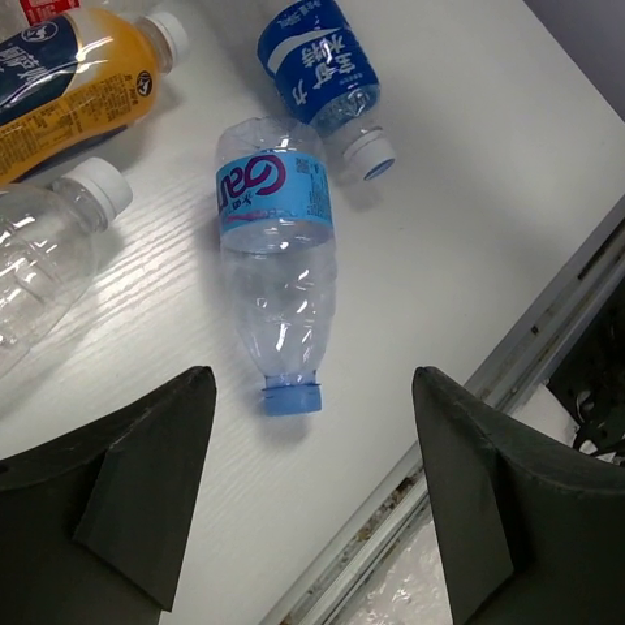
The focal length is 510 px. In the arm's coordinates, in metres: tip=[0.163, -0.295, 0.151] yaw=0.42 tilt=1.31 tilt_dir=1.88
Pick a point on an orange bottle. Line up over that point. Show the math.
Orange bottle: at (14, 98)
Going straight down, the gripper lands at: (217, 447)
Gap right in the picture ~ -0.116 m
Gap up in the picture ~ 0.140 m
Picture right, in the arm's axes = (cos(yaw), sin(yaw)) = (cos(0.42), sin(0.42)) = (0.913, 0.408)
Picture up, in the arm's axes = (-sin(yaw), cos(yaw)) = (-0.408, 0.913)
Move = gap right * picture right + gap up * picture up = -0.116 * (0.913, 0.408) + 0.140 * (-0.408, 0.913) = (-0.163, 0.080) m
Goal = tip + move = (0.163, -0.295) + (-0.163, 0.080) = (0.000, -0.215) m
Length of the move = sqrt((-0.163)**2 + 0.080**2) = 0.182 m
Lined up to begin with (within 0.02 m)? 0.182 >= 0.02, so no
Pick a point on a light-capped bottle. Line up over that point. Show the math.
Light-capped bottle: at (276, 259)
Going straight down, the gripper lands at: (217, 447)
Gap right in the picture ~ 0.015 m
Gap up in the picture ~ 0.090 m
Picture right, in the arm's axes = (cos(yaw), sin(yaw)) = (cos(0.42), sin(0.42)) = (0.913, 0.408)
Picture up, in the arm's axes = (-sin(yaw), cos(yaw)) = (-0.408, 0.913)
Move = gap right * picture right + gap up * picture up = 0.015 * (0.913, 0.408) + 0.090 * (-0.408, 0.913) = (-0.023, 0.088) m
Goal = tip + move = (0.163, -0.295) + (-0.023, 0.088) = (0.140, -0.207) m
Length of the move = sqrt((-0.023)**2 + 0.088**2) = 0.091 m
Lined up to begin with (within 0.02 m)? 0.091 >= 0.02, so no
